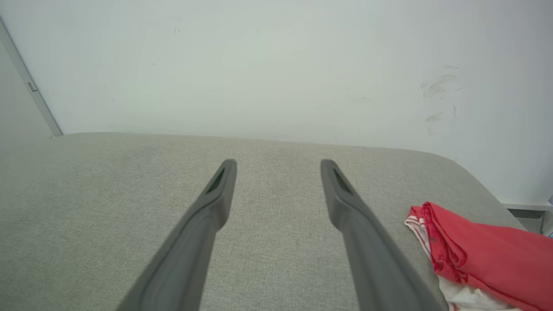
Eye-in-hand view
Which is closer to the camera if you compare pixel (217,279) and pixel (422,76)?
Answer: pixel (217,279)
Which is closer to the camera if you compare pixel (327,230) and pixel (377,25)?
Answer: pixel (327,230)
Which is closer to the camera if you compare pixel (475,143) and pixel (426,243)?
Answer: pixel (426,243)
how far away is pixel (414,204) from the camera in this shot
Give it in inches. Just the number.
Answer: 12.9
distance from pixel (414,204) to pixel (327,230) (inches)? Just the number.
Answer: 6.2
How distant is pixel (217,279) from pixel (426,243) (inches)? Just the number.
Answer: 10.3
